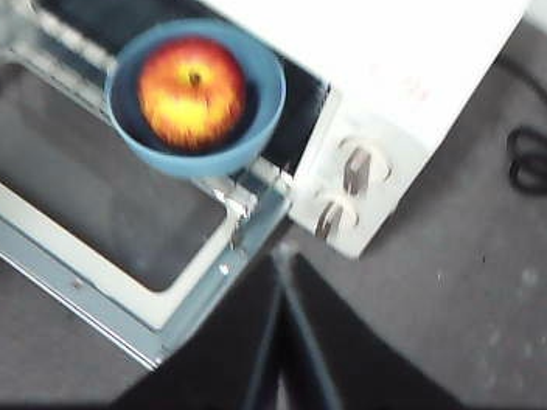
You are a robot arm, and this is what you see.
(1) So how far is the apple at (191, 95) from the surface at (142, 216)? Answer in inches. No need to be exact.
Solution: 6 inches.
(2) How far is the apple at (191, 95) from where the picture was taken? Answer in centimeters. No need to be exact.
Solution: 45 centimeters.
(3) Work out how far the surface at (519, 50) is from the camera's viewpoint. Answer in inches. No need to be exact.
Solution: 28 inches.
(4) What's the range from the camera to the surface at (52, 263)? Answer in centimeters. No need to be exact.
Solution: 49 centimeters.
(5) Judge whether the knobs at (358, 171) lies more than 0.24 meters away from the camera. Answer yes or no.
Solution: Yes.
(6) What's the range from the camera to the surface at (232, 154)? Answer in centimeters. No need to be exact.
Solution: 44 centimeters.
